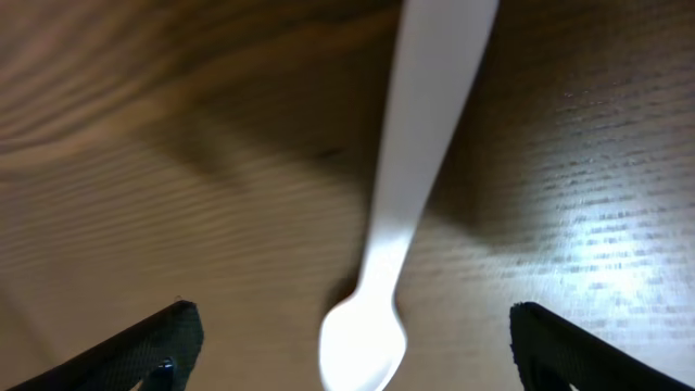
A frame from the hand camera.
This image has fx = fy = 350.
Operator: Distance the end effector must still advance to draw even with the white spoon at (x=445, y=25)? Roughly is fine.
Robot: 3 cm.
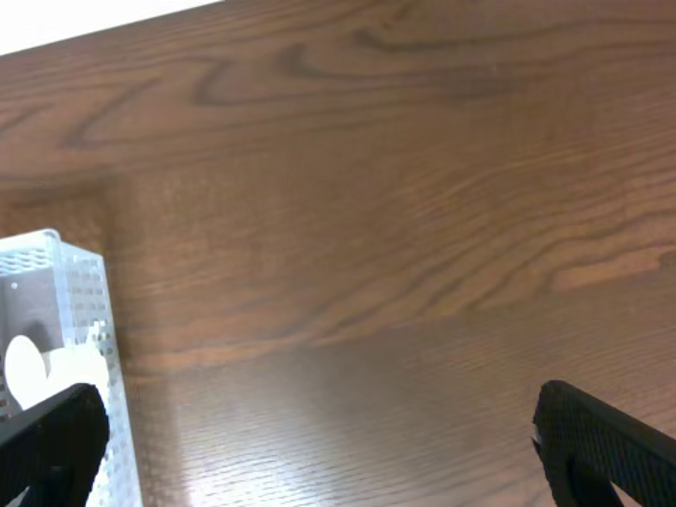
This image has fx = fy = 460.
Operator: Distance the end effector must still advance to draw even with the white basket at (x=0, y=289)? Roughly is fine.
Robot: 30 cm.
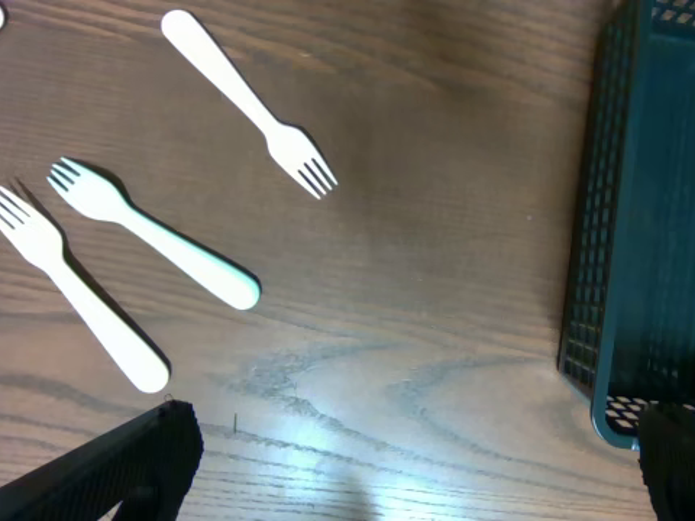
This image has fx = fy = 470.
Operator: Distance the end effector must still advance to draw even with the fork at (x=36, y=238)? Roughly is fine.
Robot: 21 cm.
